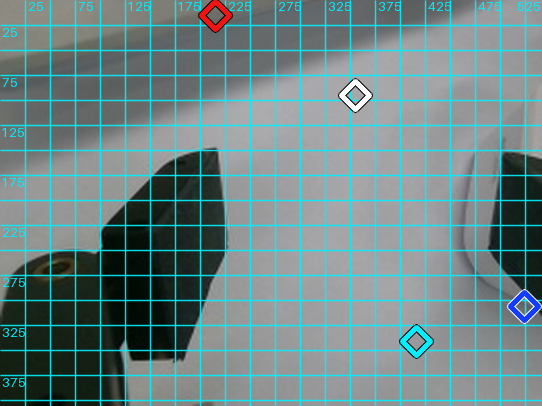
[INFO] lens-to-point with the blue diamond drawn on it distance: 22.8cm
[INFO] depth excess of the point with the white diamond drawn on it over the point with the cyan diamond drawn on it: 5.9cm
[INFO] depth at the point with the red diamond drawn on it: 25.0cm
